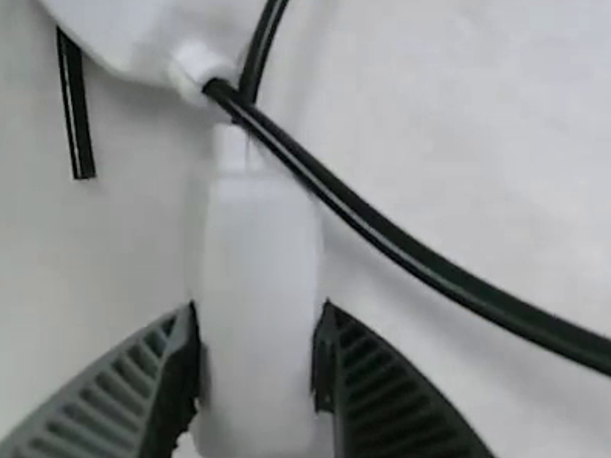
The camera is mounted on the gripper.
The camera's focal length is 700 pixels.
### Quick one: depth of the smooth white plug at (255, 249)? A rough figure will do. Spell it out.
One hundred twenty-one millimetres.

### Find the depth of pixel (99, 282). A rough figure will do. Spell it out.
One hundred seventy-seven millimetres.

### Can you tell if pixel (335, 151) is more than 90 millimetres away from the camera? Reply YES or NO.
YES.

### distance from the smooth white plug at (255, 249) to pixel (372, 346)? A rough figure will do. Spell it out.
Twenty-six millimetres.

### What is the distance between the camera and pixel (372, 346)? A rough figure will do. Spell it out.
One hundred twenty millimetres.

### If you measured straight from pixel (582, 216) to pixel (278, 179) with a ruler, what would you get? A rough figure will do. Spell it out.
Fifty-four millimetres.

